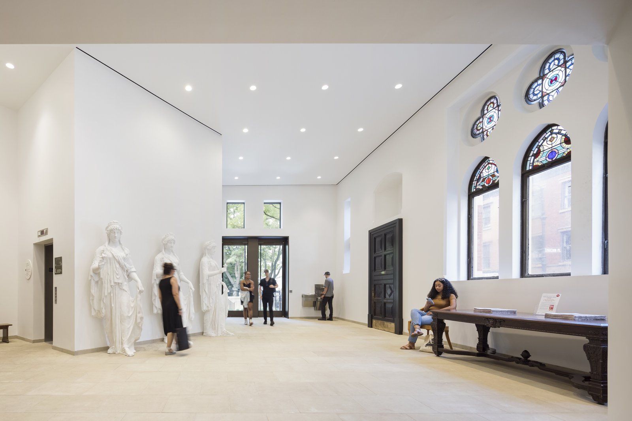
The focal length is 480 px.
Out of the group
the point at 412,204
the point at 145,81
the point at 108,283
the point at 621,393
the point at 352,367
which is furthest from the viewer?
the point at 412,204

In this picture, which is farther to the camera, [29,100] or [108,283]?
[29,100]

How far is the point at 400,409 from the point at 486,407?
732 millimetres

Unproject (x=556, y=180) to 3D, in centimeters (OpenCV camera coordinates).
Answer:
(299, -37, 595)

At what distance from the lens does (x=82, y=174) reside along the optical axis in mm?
7227

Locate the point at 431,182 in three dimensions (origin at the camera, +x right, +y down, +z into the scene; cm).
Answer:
(213, -51, 880)

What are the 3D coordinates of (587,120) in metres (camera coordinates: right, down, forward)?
(2.96, -0.98, 5.19)

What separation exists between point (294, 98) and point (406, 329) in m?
5.18

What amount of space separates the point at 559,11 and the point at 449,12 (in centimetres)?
61

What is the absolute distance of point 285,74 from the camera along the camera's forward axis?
803 centimetres

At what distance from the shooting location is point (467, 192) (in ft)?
26.5

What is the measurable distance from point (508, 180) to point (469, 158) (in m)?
1.28

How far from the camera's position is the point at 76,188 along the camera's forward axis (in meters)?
7.11

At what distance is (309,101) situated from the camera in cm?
921

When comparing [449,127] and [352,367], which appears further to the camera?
[449,127]

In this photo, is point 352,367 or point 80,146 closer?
point 352,367

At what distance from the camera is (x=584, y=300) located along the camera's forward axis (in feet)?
16.5

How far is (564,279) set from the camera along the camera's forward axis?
5.33m

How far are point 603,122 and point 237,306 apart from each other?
13076mm

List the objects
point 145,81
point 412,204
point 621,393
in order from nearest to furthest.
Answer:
point 621,393
point 145,81
point 412,204

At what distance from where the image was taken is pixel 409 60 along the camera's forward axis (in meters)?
7.39

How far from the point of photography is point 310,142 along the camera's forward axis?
11.9m

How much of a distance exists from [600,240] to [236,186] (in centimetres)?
1321
